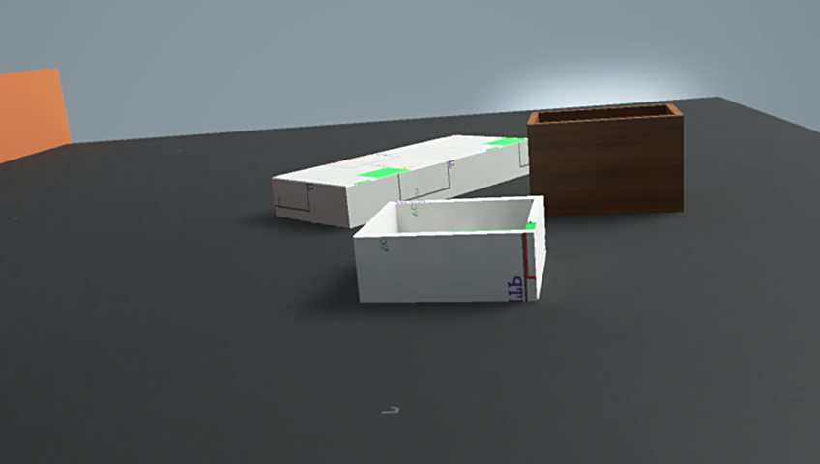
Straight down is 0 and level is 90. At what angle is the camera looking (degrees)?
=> 76
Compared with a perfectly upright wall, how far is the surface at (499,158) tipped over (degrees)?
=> 0
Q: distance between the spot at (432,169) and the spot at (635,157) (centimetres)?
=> 13.7
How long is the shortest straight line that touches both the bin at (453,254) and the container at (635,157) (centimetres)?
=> 8.0
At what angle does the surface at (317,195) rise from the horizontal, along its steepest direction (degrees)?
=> 90
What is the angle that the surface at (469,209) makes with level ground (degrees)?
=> 90
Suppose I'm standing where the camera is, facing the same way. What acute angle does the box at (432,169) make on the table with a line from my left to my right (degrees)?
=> 45
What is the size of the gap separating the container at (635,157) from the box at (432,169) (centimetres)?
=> 5.0
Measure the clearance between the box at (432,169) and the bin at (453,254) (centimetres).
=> 7.7
